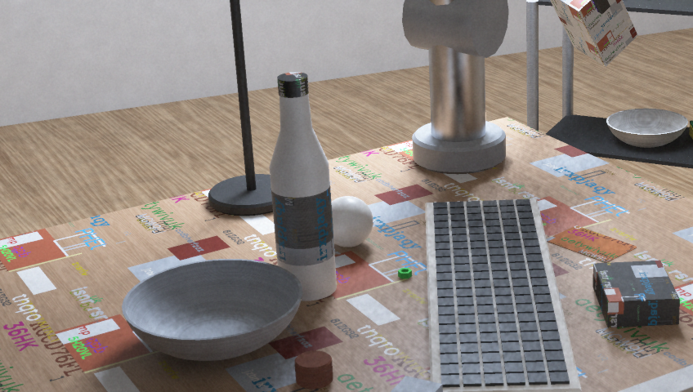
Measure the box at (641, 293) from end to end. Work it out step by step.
Actual size: about 7.7 cm
Edge pixels: (596, 295), (676, 292)
Size in the image = sqrt((676 - 596)^2 + (295 - 292)^2) = 80 px
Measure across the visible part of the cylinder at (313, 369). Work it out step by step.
Actual size: about 3.3 cm
Edge pixels: (295, 371), (331, 368)
Size in the image = sqrt((331 - 295)^2 + (371 - 368)^2) = 36 px
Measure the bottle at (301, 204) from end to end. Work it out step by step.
Actual size: about 23.7 cm
Edge pixels: (292, 72), (308, 301)
Size in the image = sqrt((308 - 292)^2 + (301 - 72)^2) = 230 px
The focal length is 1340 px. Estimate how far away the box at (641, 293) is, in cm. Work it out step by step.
Distance = focal length * actual size / size in the image = 1340 * 7.7 / 80 = 129.0 cm
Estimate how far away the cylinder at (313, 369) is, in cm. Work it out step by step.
Distance = focal length * actual size / size in the image = 1340 * 3.3 / 36 = 122.8 cm
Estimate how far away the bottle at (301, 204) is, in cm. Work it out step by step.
Distance = focal length * actual size / size in the image = 1340 * 23.7 / 230 = 138.1 cm
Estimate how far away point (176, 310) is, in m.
1.34
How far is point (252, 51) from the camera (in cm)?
452.1
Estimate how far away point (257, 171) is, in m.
3.85
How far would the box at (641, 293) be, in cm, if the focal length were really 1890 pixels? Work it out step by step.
Distance = focal length * actual size / size in the image = 1890 * 7.7 / 80 = 181.9 cm
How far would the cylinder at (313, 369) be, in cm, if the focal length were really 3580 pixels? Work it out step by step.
Distance = focal length * actual size / size in the image = 3580 * 3.3 / 36 = 328.2 cm
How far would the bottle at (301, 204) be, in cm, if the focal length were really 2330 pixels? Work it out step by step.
Distance = focal length * actual size / size in the image = 2330 * 23.7 / 230 = 240.1 cm
